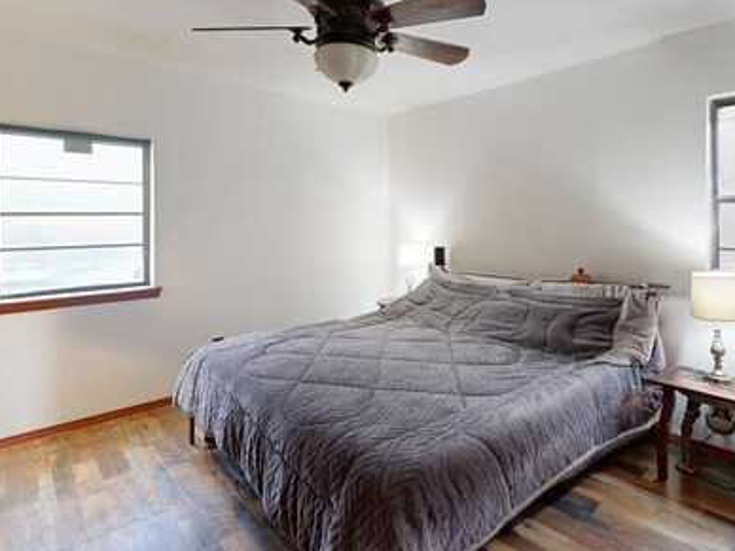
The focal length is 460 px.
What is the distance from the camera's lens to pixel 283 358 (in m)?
2.41

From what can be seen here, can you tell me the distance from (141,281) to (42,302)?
1.93ft

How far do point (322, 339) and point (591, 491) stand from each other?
5.29 feet

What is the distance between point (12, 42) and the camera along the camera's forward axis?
9.72 feet

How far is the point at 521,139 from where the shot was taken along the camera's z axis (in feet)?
11.4

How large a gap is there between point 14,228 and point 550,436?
332cm

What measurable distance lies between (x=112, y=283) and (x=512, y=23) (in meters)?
3.13

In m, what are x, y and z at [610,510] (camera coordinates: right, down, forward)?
(1.14, 1.08, 2.04)

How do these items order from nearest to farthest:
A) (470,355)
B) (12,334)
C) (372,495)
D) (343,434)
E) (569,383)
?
(372,495), (343,434), (569,383), (470,355), (12,334)

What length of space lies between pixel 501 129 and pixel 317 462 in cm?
300

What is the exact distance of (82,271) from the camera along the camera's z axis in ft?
11.1

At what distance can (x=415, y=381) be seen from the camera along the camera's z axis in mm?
2098

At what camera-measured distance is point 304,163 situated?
4182mm

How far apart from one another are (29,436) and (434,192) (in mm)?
3434

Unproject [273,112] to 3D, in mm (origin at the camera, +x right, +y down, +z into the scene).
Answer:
(-752, -1381, 3964)

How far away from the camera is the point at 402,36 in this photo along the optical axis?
194 cm

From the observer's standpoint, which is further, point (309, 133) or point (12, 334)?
point (309, 133)

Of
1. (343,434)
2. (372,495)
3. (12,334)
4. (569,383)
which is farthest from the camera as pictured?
(12,334)

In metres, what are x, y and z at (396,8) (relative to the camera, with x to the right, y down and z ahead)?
(0.12, -1.01, 1.70)

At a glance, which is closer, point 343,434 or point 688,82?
point 343,434

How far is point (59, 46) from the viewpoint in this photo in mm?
3095

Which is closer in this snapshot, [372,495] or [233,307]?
[372,495]

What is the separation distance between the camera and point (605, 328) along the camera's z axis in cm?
242
